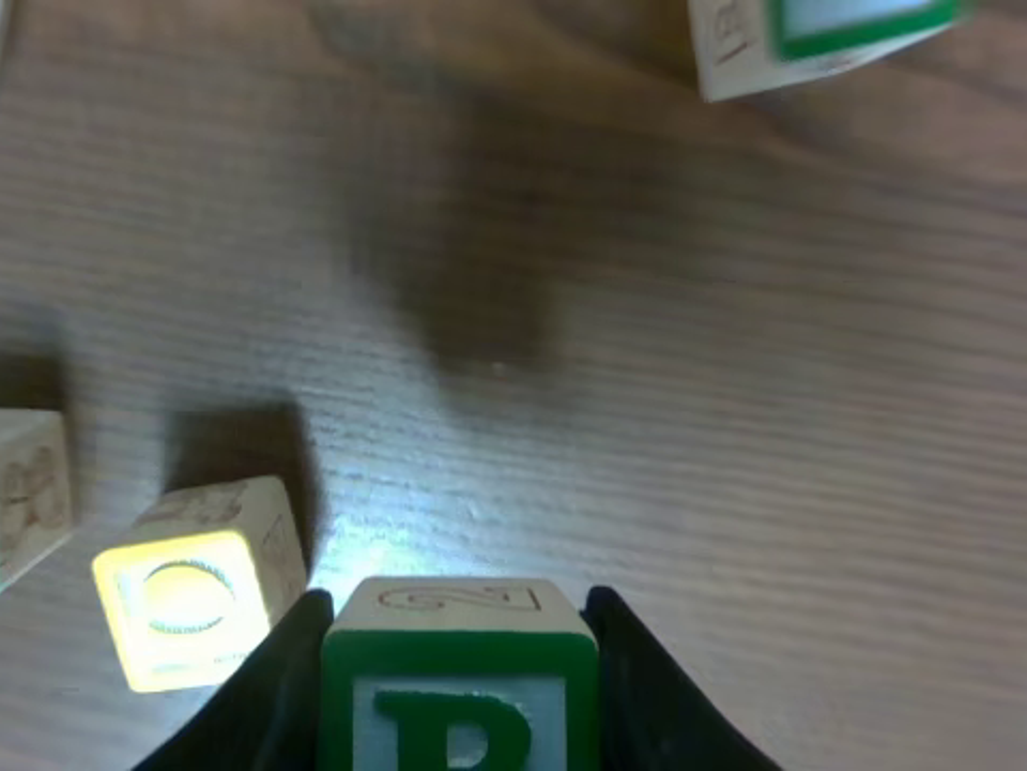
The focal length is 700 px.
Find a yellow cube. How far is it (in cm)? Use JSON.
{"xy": [204, 575], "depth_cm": 12.8}
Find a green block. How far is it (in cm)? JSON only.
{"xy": [461, 654], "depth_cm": 7.3}
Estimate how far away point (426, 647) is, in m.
0.07
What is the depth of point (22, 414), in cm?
14.8
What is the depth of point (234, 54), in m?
0.14
